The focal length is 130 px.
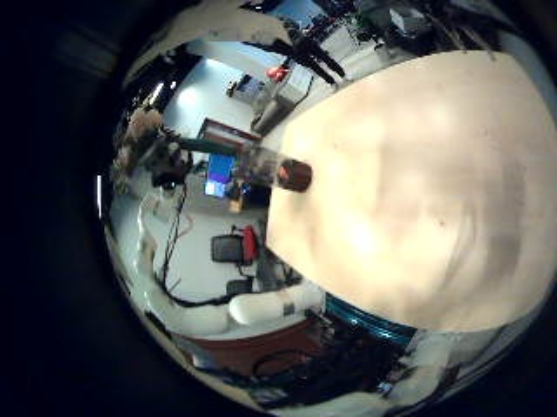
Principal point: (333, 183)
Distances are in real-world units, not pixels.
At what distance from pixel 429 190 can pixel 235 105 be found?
186.92 inches

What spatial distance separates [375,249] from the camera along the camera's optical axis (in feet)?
0.898

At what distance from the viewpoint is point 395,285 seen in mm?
219

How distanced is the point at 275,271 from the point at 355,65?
11.346ft

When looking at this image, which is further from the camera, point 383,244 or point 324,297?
point 324,297

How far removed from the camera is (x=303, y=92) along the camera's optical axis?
2257 mm

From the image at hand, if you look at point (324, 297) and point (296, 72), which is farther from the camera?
point (296, 72)

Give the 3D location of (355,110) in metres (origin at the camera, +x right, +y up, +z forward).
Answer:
(0.072, 0.250, 0.404)

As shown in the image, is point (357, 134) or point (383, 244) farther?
point (357, 134)

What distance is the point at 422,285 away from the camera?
18.5cm

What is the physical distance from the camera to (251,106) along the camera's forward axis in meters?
3.285

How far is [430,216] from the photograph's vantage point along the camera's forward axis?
0.214m

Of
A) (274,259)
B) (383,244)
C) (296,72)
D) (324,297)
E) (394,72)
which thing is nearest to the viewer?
(383,244)

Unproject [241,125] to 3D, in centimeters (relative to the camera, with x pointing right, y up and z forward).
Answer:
(-272.0, 168.5, 308.2)

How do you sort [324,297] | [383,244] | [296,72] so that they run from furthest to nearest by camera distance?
1. [296,72]
2. [324,297]
3. [383,244]

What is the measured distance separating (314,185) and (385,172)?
257 mm

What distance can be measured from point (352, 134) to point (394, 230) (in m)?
0.297

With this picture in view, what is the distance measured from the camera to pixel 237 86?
2484 mm

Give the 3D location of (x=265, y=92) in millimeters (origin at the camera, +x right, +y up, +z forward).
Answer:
(-1740, 2290, 2612)

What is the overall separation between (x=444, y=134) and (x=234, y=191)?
4.950 feet

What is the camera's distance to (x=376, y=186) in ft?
1.005

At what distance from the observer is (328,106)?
1.695ft

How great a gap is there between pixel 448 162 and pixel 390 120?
7.15 inches
